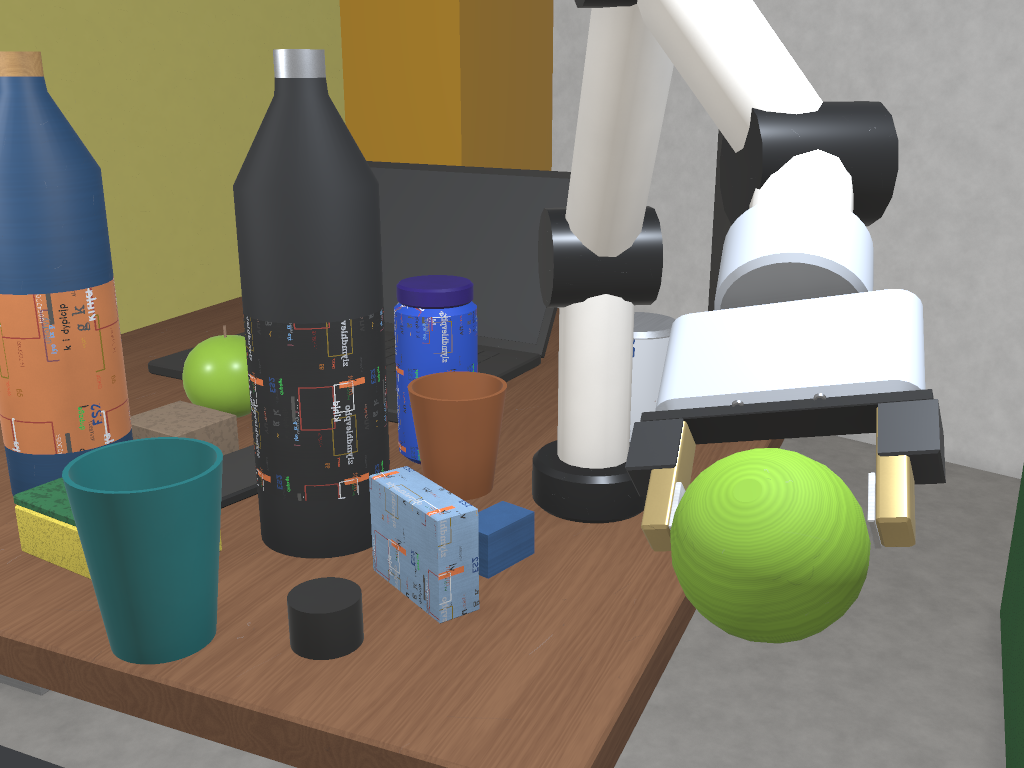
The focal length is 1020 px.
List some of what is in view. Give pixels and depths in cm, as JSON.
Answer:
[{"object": "cup", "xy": [458, 429], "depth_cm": 71.6}]

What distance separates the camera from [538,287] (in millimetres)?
1097

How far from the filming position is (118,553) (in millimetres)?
510

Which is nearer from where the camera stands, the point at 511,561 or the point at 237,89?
the point at 511,561

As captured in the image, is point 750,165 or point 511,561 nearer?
point 750,165

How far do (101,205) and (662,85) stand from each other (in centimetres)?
39.9

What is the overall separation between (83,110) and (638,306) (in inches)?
78.92

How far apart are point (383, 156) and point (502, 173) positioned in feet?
5.230

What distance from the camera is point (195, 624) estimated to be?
1.780 feet

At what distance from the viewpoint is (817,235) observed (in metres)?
0.455

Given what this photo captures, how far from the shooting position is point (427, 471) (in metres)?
0.743

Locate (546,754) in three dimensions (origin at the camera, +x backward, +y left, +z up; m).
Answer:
(-0.468, -0.016, -0.170)

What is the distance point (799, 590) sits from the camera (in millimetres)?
351

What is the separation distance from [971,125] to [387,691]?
291.6 cm

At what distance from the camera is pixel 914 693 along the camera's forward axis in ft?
6.605

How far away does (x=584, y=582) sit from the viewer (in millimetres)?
623

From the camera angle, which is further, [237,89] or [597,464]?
[237,89]

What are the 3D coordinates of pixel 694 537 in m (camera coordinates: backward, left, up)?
(-0.368, -0.066, -0.056)
